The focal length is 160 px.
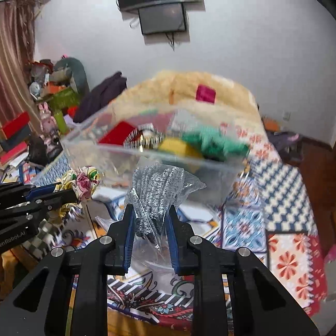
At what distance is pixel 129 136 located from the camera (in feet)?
0.81

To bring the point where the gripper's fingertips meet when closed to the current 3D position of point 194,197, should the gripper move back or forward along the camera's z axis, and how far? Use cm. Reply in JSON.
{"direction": "forward", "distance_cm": 8.3}

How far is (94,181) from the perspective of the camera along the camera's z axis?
16.3 cm

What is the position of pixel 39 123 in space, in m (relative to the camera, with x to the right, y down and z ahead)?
(-1.406, -0.514, 1.301)

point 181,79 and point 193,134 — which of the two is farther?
point 181,79

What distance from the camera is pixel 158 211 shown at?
119 mm

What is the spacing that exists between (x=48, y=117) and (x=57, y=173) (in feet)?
3.06

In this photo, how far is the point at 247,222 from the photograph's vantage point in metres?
0.19

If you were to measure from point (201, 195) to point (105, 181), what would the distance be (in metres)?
0.15

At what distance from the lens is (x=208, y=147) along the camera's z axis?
0.16 metres

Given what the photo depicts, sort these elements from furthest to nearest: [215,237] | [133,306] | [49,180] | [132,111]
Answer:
[132,111]
[49,180]
[215,237]
[133,306]

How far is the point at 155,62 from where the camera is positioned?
1.26 m

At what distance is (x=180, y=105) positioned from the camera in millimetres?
597

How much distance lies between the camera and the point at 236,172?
0.532 ft

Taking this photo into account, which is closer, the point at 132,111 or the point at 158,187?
the point at 158,187

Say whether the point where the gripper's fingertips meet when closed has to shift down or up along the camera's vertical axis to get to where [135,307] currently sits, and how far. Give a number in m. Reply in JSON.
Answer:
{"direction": "down", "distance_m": 0.097}

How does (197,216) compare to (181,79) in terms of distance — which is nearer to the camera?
(197,216)

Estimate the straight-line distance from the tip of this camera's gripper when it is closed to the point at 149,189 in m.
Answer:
0.02

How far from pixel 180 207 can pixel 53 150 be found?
2.481ft

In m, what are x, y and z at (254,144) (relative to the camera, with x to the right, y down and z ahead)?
(0.264, -0.071, 0.426)

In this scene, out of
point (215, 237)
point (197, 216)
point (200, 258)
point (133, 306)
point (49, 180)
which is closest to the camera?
point (200, 258)

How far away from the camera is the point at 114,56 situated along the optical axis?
1.25m

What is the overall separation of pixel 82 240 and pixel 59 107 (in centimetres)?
159.1

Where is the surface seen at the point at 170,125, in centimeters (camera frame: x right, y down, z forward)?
(0.8, -11.7, 43.5)

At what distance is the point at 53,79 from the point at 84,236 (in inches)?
75.88

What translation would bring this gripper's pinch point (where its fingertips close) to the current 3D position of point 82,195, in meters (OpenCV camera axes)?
(-0.077, -0.010, 0.025)

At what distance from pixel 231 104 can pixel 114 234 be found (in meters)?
0.69
